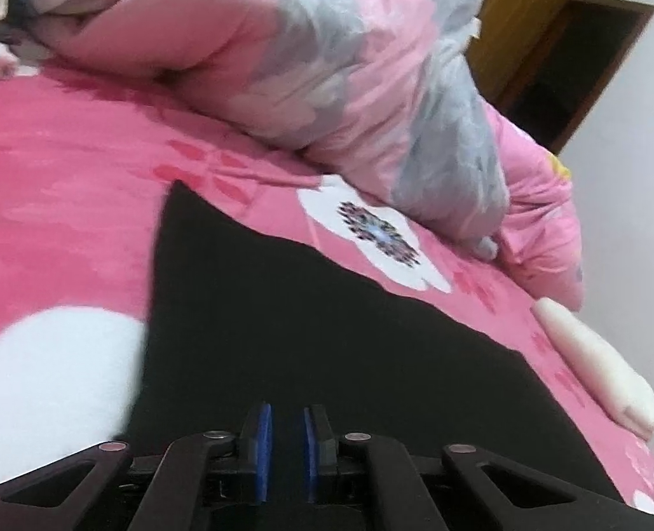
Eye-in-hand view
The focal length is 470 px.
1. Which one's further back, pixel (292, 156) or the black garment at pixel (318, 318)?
pixel (292, 156)
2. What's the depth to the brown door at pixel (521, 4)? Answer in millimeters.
2286
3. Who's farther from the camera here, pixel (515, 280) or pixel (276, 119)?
pixel (515, 280)
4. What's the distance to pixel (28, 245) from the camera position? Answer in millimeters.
203
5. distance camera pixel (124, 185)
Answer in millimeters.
316
